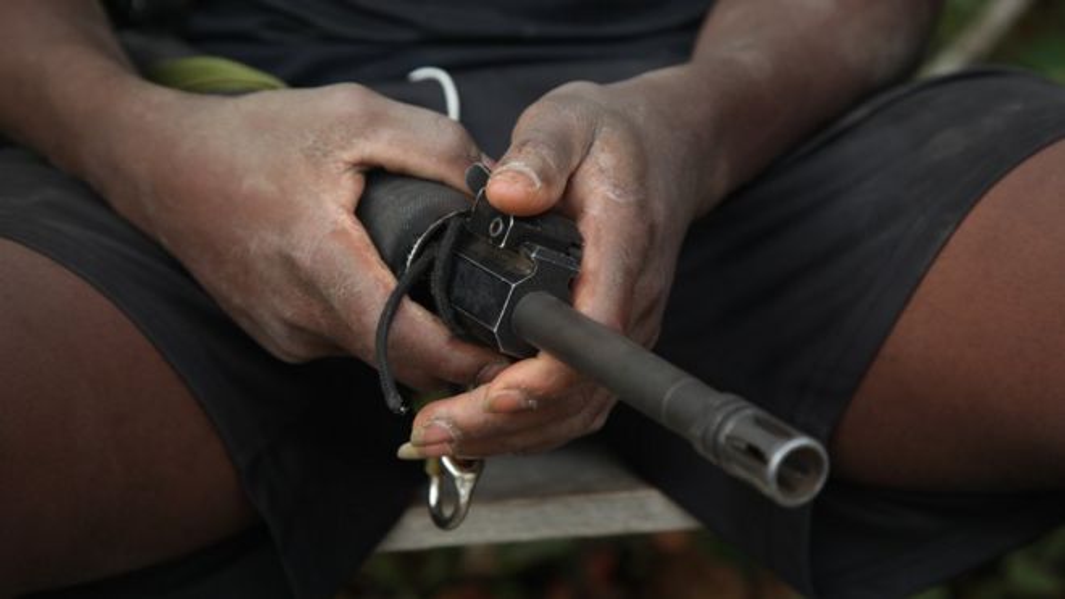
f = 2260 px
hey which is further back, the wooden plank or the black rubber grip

The wooden plank

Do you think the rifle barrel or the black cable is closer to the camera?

The rifle barrel

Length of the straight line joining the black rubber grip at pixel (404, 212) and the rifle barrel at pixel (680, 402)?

18.7 cm

